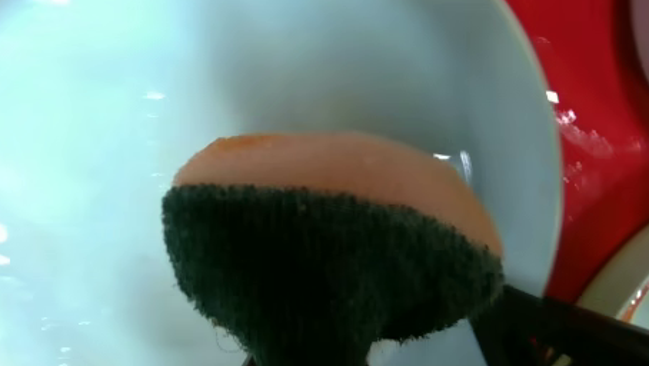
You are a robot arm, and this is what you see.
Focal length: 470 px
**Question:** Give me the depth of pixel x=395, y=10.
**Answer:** 0.12 meters

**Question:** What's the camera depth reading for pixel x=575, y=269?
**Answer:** 0.18 meters

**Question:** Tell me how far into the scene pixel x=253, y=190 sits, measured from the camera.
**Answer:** 0.06 meters

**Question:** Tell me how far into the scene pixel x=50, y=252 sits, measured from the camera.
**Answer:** 0.11 meters

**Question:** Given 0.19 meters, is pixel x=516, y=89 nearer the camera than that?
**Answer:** yes

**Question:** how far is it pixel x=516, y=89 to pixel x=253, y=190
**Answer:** 0.09 meters

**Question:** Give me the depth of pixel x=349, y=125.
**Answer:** 0.13 meters

